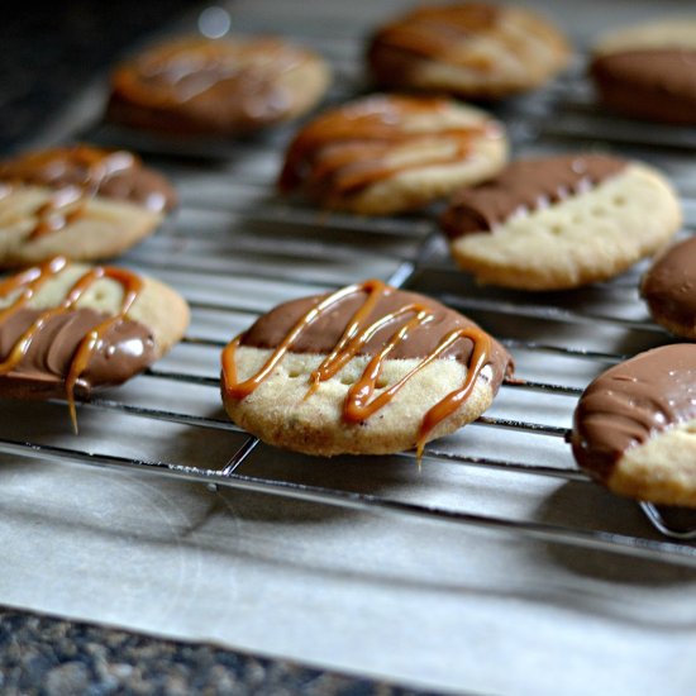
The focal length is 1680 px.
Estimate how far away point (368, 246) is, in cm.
44.6
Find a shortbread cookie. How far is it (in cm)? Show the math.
Pixel: (360, 371)
Opposite edges: (223, 381), (509, 363)
Apparent span = √((509 - 223)² + (381 - 363)²) = 287 px
Real span ≈ 6.0 cm
Depth = focal length · real span / apparent span = 1680 · 6.0 / 287 = 35.1 cm
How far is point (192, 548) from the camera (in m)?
0.337
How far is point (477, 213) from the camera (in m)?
0.412
